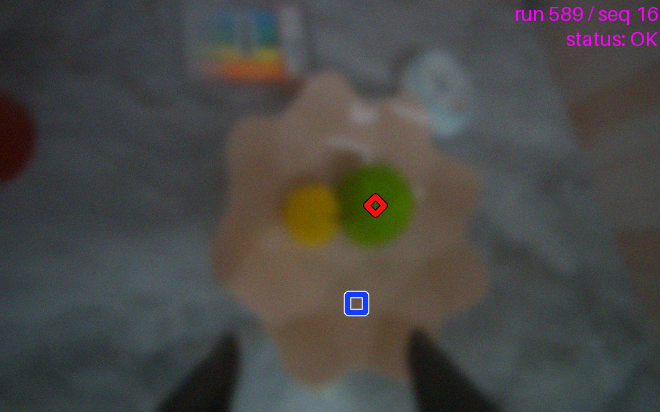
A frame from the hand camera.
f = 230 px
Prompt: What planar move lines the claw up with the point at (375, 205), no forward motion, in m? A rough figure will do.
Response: right by 0.05 meters and up by 0.00 meters

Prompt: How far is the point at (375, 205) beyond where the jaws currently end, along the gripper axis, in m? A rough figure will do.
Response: around 0.12 meters

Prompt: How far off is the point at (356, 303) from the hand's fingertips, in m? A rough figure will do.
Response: around 0.14 meters

